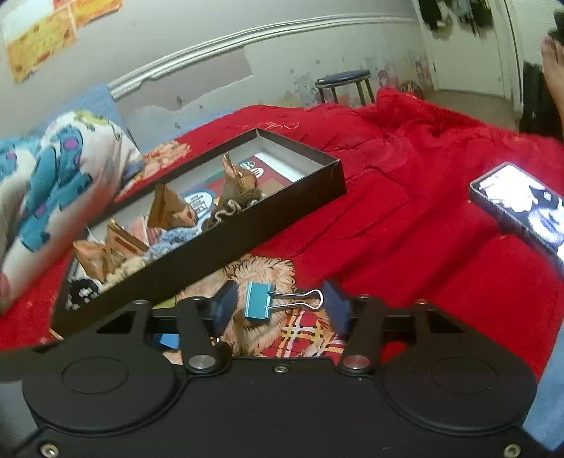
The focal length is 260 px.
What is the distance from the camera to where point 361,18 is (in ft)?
4.884

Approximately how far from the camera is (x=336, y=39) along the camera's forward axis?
1.453m

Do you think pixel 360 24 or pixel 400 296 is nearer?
pixel 400 296

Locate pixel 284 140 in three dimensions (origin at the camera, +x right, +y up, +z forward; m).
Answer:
(0.005, 0.100, 0.316)

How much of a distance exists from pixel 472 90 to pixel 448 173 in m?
2.767

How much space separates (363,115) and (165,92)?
1.093 meters

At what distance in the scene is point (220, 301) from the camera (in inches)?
3.82

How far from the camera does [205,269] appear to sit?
0.206 meters

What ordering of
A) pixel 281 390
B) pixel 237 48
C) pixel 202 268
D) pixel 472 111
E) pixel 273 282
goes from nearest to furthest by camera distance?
pixel 281 390, pixel 273 282, pixel 202 268, pixel 237 48, pixel 472 111

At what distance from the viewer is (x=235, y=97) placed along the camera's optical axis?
1.269 metres

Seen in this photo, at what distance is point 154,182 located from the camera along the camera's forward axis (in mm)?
362

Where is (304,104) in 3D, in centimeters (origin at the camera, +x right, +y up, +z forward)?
(14.6, 71.8, 150.0)

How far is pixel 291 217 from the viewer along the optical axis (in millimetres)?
219

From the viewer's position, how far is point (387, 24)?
5.373ft

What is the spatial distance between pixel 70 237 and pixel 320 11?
182.9 centimetres

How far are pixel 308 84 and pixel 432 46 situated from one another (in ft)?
5.803

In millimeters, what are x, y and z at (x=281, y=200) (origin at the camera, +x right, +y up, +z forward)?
(1, 17, 210)

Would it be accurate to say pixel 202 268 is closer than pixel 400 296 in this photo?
No

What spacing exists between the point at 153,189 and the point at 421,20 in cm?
297.5

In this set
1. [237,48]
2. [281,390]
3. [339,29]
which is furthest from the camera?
[339,29]

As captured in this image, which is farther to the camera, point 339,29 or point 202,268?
point 339,29

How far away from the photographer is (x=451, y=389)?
0.129 ft

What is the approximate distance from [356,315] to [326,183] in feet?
0.504
